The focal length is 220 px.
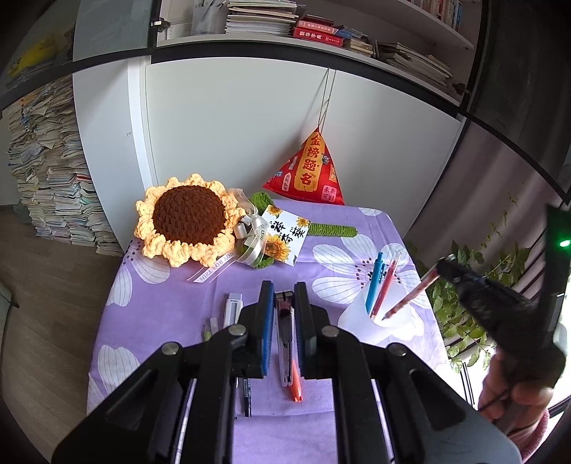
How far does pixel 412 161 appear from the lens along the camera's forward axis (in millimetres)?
662

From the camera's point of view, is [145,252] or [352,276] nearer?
[145,252]

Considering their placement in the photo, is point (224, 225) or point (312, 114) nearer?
point (224, 225)

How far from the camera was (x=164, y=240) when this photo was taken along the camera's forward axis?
12.09 inches

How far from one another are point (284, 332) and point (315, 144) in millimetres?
506

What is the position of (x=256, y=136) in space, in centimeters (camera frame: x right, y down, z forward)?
(-8.8, -27.6, 57.6)

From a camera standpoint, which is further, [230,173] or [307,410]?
[230,173]

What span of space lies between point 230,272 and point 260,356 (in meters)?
0.286

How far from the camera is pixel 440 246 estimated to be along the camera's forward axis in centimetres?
77.0

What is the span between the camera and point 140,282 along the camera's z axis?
29.6cm

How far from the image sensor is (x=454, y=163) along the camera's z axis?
0.677 m

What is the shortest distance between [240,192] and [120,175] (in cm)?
48.2

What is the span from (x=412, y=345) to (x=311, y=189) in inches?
16.32

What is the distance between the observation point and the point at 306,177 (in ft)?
1.752

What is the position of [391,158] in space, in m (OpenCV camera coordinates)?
(0.356, -0.255, 0.653)

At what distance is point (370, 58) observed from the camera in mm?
429

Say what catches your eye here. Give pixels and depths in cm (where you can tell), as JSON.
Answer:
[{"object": "red pyramid pouch", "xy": [311, 171], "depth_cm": 53.0}, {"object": "orange pen", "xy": [295, 386]}, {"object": "black pen", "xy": [247, 396], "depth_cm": 21.2}, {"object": "crocheted sunflower", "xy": [187, 219], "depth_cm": 31.8}, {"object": "card", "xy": [284, 235], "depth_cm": 38.5}, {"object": "blue pen", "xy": [375, 282], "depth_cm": 24.0}]

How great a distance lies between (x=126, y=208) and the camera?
62.4 centimetres
